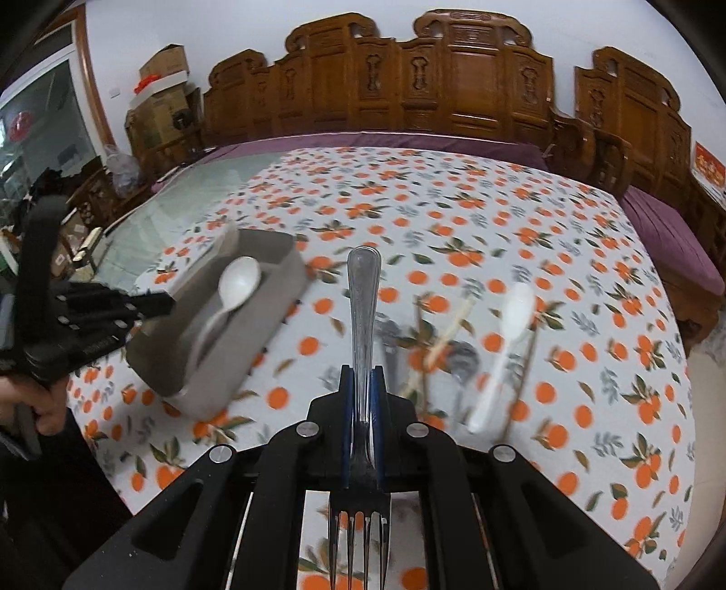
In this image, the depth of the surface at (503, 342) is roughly 22.7 centimeters.
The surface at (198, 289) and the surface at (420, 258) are 26.8 centimeters apart.
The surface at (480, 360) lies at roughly 22.3 centimeters from the camera.
